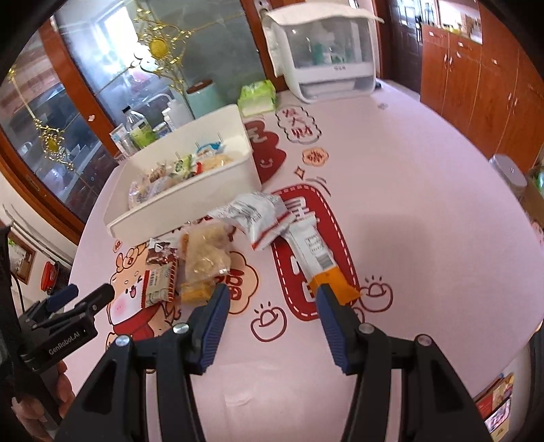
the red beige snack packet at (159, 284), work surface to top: 0.023 m
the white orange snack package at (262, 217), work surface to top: 0.063 m
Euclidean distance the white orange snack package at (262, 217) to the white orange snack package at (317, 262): 0.083 m
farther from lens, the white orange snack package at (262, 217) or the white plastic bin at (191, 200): The white plastic bin
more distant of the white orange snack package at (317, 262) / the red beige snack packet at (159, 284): The red beige snack packet
